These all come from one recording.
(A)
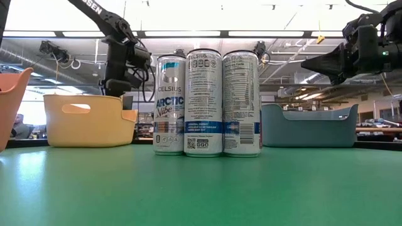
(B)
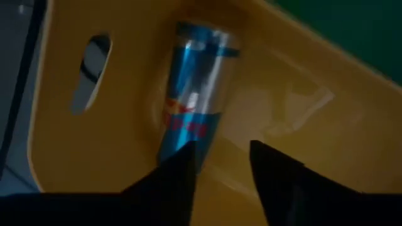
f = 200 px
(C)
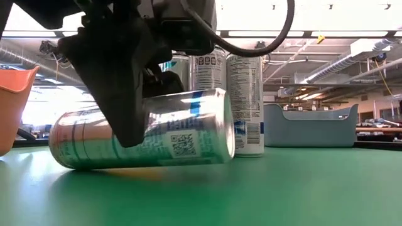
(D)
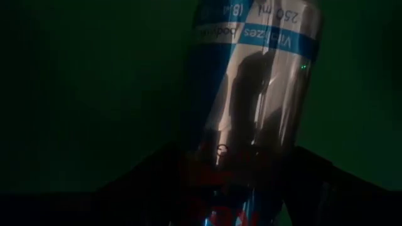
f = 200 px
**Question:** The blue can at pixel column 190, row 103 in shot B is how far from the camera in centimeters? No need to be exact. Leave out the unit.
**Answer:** 17

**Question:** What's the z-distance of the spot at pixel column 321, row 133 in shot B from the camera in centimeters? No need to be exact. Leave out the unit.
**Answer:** 19

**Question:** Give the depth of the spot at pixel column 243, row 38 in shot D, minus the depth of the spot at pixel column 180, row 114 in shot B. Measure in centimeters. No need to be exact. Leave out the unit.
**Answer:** -10

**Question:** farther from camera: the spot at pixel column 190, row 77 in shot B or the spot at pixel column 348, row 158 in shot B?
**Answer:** spot at pixel column 348, row 158 in shot B

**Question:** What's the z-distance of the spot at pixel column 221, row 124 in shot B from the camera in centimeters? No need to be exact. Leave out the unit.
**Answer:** 21

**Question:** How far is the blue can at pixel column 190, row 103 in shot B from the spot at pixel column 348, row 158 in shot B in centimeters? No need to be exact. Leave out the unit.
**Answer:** 16

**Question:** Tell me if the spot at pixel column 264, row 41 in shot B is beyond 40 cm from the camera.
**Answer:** No

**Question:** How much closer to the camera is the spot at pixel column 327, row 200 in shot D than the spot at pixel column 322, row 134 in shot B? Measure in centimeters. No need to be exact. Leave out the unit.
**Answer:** 13

